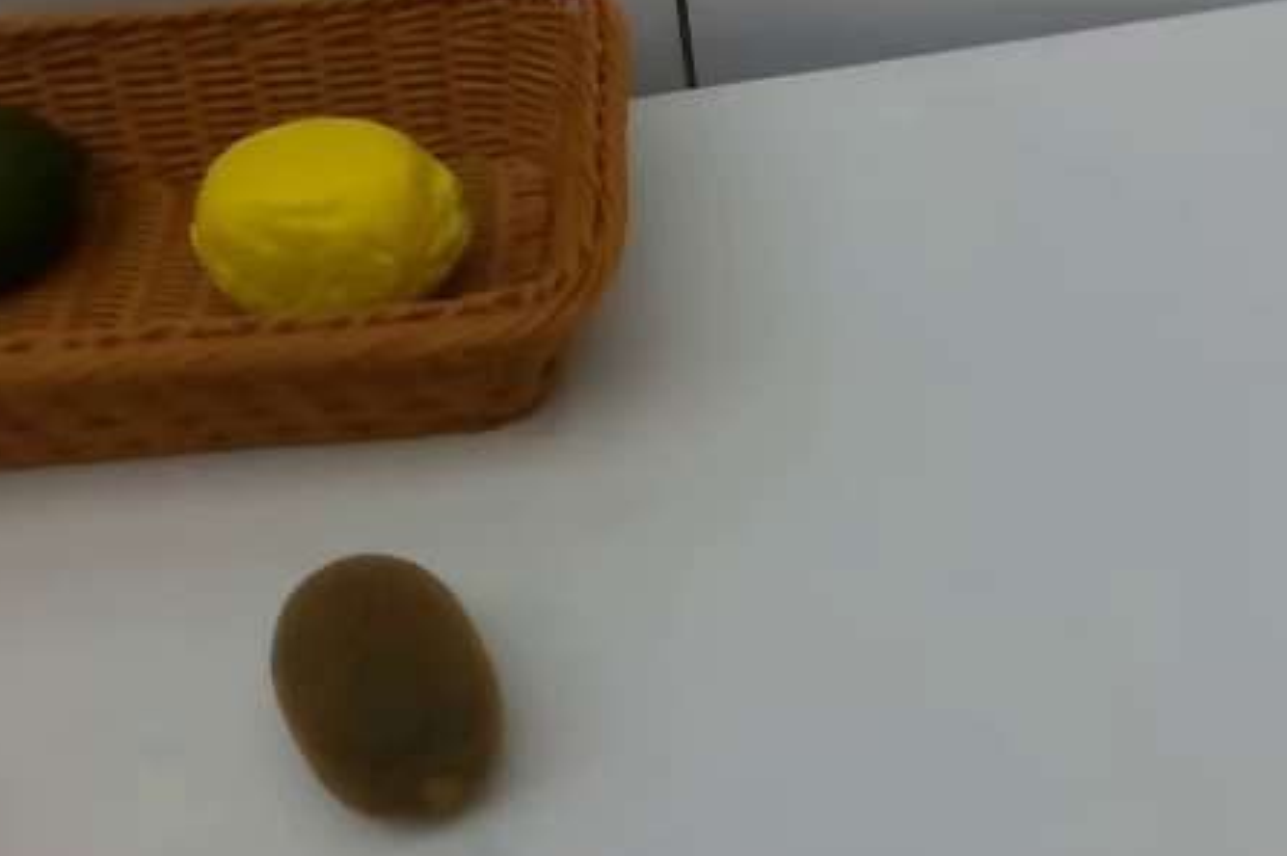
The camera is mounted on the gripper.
**Which half of the photo, left or right, would you crop off to keep the kiwi? Answer in JSON.**
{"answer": "right"}

**If this photo were rotated 90 degrees clockwise, would the kiwi end up nearer the bottom or top? Answer in JSON.**
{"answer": "top"}

